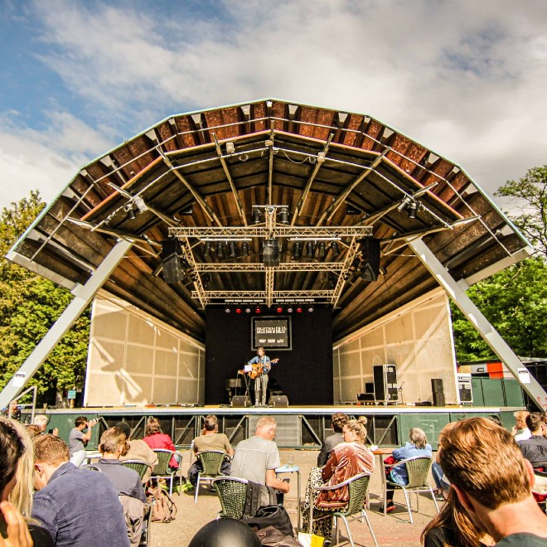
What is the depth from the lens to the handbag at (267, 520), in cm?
293.8
